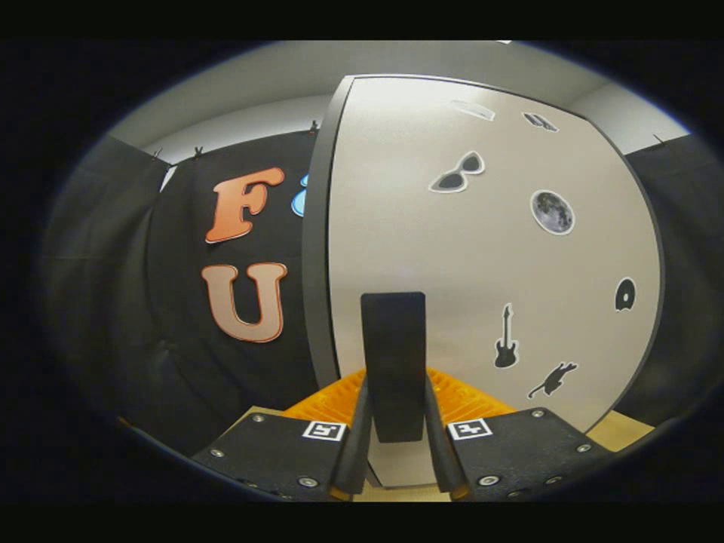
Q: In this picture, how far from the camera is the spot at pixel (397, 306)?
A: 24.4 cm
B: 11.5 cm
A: B
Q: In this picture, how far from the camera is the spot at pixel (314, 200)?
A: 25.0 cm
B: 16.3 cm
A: B
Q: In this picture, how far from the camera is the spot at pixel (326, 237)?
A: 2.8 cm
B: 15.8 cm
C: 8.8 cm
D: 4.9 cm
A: B
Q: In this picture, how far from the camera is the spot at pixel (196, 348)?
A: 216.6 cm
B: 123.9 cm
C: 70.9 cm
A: C
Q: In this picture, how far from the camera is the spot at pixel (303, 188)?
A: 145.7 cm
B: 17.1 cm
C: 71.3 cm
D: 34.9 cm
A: C
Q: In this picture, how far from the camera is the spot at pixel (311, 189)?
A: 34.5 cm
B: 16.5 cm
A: B
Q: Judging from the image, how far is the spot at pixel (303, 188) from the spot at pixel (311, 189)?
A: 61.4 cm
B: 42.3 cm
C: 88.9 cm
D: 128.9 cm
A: A
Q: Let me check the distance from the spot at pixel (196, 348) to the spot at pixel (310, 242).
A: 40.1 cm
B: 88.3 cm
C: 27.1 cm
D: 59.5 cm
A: B
